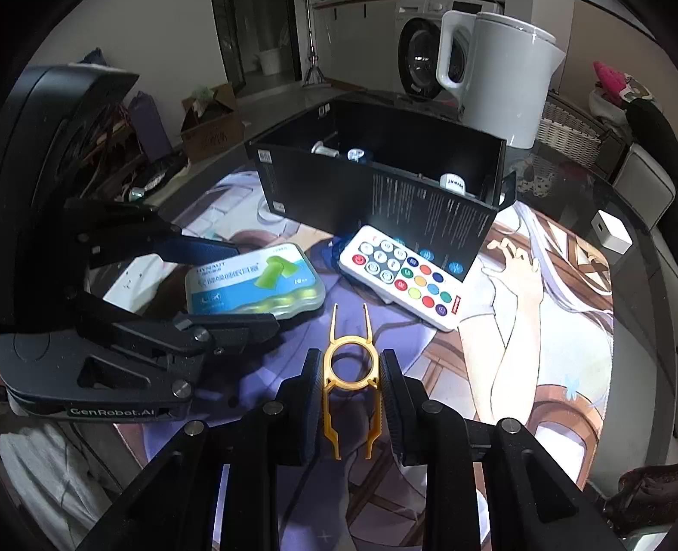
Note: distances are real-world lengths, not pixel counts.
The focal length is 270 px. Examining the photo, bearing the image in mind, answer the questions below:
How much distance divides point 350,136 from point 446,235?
171mm

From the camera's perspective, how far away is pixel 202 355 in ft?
0.30

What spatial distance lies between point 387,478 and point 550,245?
0.24 meters

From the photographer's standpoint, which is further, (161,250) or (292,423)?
(161,250)

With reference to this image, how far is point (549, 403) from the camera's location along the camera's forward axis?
0.380 feet

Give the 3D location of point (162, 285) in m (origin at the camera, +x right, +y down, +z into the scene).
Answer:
(-0.155, 0.006, 0.194)

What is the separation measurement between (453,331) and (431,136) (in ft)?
0.56

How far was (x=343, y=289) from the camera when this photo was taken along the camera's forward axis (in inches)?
7.04

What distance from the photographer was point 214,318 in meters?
0.10

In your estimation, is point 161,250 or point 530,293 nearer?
point 161,250

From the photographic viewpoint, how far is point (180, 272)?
0.20 meters

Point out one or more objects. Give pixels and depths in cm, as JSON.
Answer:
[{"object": "printed anime-style mat", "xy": [532, 339], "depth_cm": 14.4}]

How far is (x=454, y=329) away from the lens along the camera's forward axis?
15.5cm

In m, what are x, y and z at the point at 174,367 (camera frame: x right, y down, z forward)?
(-0.058, 0.031, 0.075)

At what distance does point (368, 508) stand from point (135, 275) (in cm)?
27.2

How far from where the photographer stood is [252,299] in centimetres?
13.4

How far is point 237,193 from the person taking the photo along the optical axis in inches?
10.14

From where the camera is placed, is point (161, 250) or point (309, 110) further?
point (309, 110)
